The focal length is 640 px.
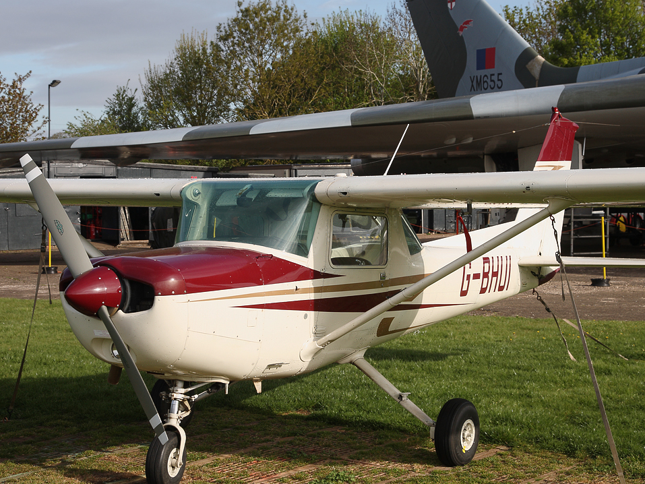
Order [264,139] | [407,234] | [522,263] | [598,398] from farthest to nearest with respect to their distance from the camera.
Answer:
[264,139], [522,263], [407,234], [598,398]

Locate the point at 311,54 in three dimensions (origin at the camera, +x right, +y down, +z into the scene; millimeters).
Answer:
(-778, -13339, 45743)

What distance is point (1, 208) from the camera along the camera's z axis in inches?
1085

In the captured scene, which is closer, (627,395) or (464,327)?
(627,395)

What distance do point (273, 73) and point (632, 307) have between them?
115 ft

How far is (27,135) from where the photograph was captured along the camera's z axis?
1702 inches

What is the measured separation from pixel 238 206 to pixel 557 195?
234 cm

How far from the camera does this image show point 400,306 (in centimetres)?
586

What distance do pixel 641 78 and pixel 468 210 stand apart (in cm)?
836

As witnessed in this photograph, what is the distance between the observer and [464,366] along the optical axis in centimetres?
812

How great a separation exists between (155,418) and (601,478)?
126 inches

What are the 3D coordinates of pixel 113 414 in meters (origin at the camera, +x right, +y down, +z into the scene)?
(-2.06, 1.70, 6.27)

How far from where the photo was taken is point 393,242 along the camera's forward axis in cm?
570

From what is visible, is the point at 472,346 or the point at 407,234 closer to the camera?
the point at 407,234

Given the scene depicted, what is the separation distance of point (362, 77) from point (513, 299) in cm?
3423

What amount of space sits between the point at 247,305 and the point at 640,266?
4.53 metres

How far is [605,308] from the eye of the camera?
12.7 meters

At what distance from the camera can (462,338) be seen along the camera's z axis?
9944mm

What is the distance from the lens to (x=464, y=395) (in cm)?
678

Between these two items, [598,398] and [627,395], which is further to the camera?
[627,395]

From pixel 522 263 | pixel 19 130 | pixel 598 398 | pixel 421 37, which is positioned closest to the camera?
pixel 598 398

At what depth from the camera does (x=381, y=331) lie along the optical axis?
18.8 ft

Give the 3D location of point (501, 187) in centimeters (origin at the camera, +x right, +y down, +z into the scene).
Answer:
(126, -39, 454)
